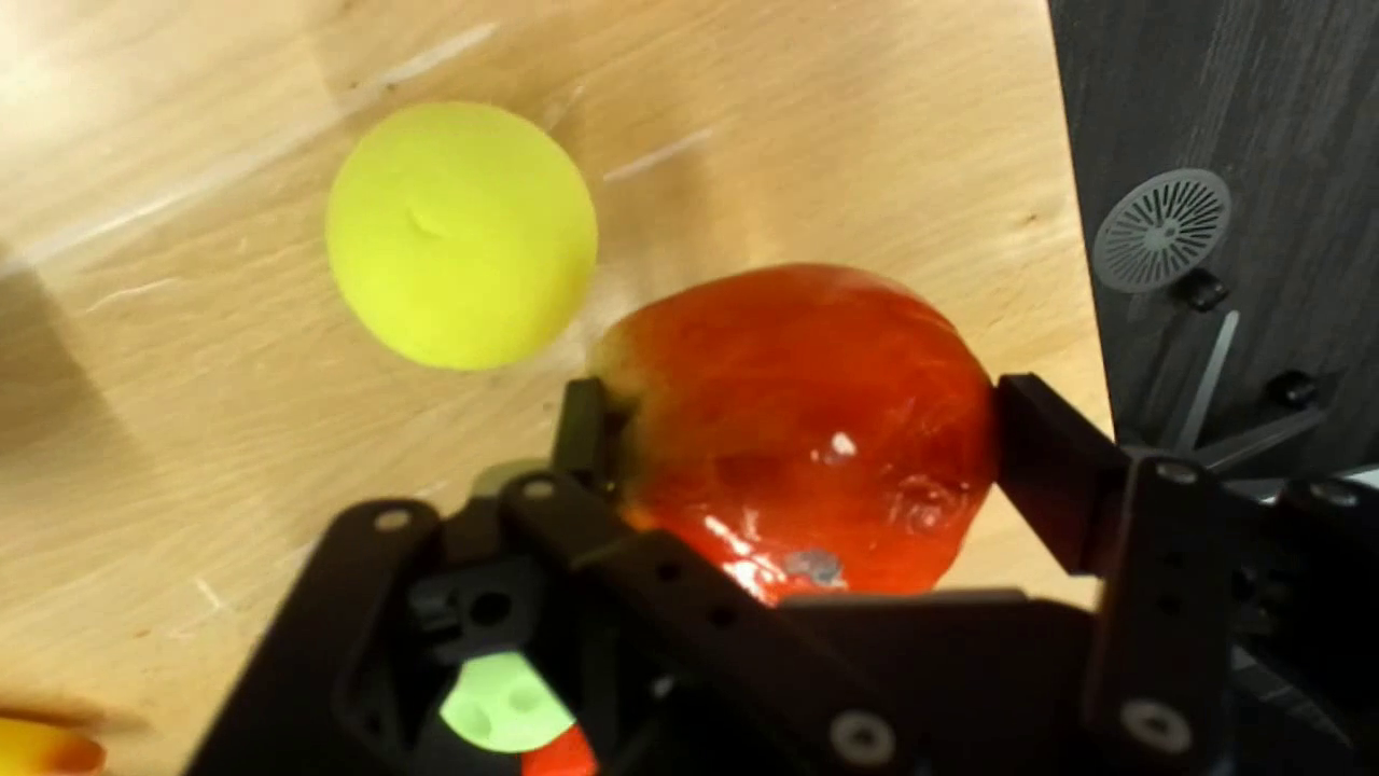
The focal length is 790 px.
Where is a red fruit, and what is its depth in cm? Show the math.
Pixel: (797, 380)
Edge pixels: (622, 445), (995, 419)
Span in pixels = √((995 - 622)² + (445 - 419)²) = 374 px
True span ≈ 6.7 cm
Depth = focal length · true span / span in pixels = 790 · 6.7 / 374 = 14.2 cm
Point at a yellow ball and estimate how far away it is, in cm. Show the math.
Pixel: (461, 227)
Edge pixels: (326, 236), (596, 236)
Span in pixels = 596 - 326 = 270 px
True span ≈ 5.7 cm
Depth = focal length · true span / span in pixels = 790 · 5.7 / 270 = 16.7 cm
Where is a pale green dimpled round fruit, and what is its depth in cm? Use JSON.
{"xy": [504, 712], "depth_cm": 25.6}
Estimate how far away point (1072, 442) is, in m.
0.13
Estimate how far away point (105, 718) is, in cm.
33.7
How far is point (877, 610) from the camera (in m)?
0.09
